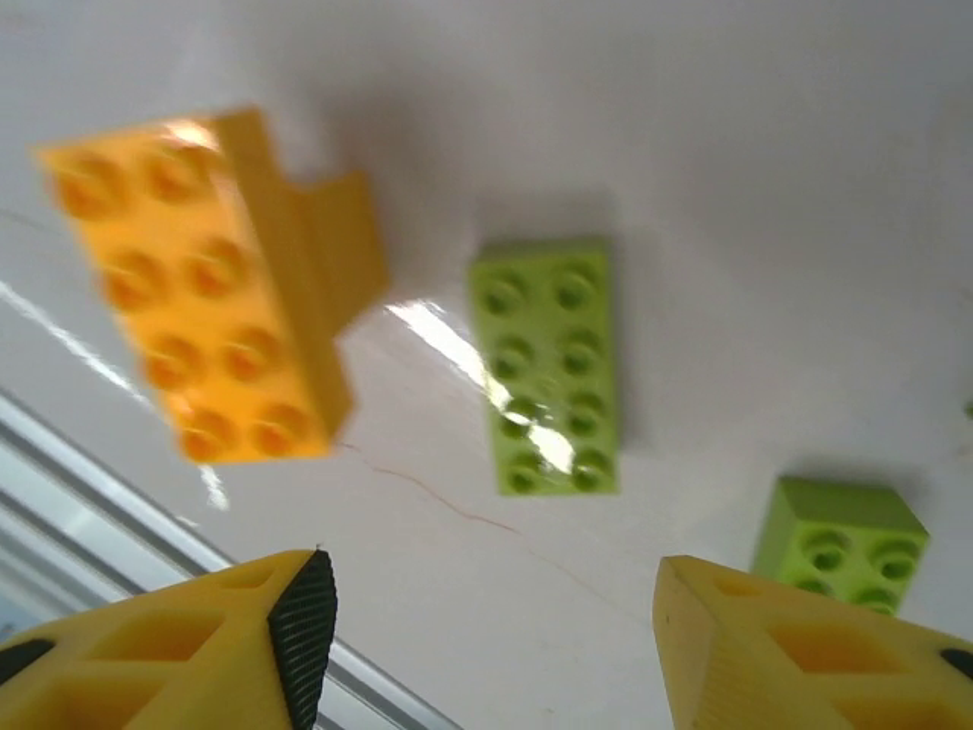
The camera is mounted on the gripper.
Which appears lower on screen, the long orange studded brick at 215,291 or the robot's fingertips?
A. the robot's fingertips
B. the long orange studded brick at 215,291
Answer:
A. the robot's fingertips
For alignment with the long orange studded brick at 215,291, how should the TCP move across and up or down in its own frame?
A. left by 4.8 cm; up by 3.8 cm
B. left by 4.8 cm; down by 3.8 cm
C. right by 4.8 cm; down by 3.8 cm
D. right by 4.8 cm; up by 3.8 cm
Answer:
A. left by 4.8 cm; up by 3.8 cm
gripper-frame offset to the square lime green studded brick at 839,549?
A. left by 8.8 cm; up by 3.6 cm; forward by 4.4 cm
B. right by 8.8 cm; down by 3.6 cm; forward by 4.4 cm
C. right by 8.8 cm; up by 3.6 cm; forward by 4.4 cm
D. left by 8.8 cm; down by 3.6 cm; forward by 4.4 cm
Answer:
B. right by 8.8 cm; down by 3.6 cm; forward by 4.4 cm
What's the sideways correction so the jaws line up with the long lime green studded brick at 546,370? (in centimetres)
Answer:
right by 1.3 cm
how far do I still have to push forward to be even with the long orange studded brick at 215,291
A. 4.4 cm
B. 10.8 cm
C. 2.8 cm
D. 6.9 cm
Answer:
C. 2.8 cm
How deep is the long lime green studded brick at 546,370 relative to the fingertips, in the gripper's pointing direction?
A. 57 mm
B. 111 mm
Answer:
A. 57 mm
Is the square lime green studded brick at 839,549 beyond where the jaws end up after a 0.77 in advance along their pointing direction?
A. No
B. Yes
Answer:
B. Yes
